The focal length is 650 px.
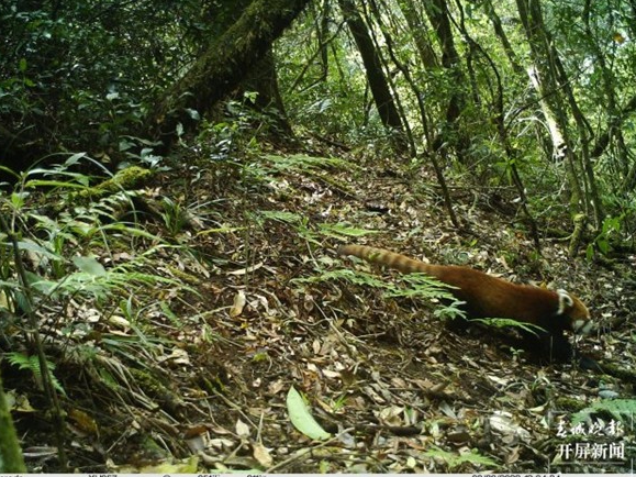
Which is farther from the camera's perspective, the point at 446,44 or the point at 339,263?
the point at 446,44

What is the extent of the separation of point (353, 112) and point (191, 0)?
3.44m

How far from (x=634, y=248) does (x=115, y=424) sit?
5.92m

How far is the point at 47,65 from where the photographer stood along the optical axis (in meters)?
4.57

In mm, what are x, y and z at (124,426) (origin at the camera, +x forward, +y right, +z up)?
(2317, -692, -674)

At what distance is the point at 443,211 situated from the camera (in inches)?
254

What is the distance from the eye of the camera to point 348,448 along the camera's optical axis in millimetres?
2534

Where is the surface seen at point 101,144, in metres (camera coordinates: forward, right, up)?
(4.32, -1.45, 0.63)

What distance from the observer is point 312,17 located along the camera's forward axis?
7.89m

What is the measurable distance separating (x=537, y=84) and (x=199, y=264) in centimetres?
446

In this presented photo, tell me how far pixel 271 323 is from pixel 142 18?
3.08 metres

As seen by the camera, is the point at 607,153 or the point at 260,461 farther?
the point at 607,153

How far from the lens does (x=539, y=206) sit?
7276 mm

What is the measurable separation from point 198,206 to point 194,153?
0.70 meters

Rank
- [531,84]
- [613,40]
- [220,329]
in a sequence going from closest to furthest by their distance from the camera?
[220,329] < [613,40] < [531,84]

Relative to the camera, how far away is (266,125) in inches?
221

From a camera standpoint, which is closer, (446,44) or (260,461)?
(260,461)

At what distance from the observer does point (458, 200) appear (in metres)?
6.89

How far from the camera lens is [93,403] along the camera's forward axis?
236 cm

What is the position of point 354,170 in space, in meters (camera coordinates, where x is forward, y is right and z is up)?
(6.45, 0.36, 0.67)

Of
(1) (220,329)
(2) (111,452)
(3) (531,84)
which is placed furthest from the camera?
(3) (531,84)

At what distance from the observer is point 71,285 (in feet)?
7.67

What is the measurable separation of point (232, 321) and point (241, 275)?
56cm
